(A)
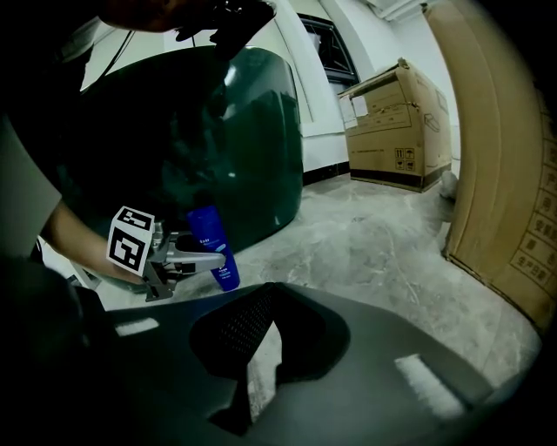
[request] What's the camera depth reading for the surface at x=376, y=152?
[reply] ~19.9 inches
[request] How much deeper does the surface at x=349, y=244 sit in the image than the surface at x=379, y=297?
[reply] ~5.0 inches
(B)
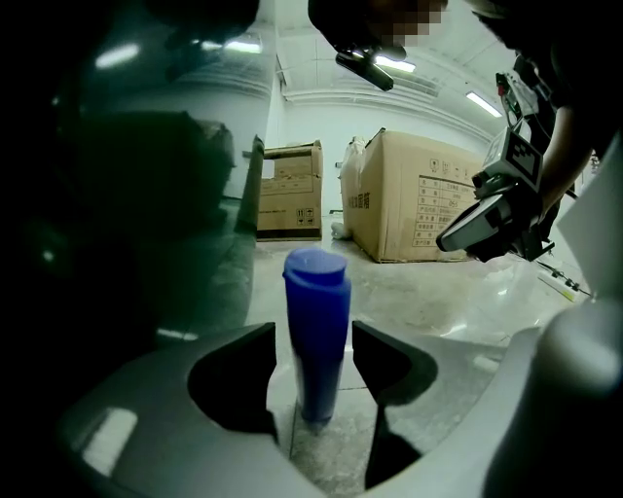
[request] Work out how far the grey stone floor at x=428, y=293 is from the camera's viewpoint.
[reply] ~11.5 inches
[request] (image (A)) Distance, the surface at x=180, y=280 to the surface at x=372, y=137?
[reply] ~36.9 inches
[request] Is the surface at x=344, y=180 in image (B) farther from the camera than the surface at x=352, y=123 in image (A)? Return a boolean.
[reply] true
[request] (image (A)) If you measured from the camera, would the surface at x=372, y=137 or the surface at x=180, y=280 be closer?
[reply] the surface at x=180, y=280
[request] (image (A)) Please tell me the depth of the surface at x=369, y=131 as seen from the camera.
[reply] ~19.0 inches
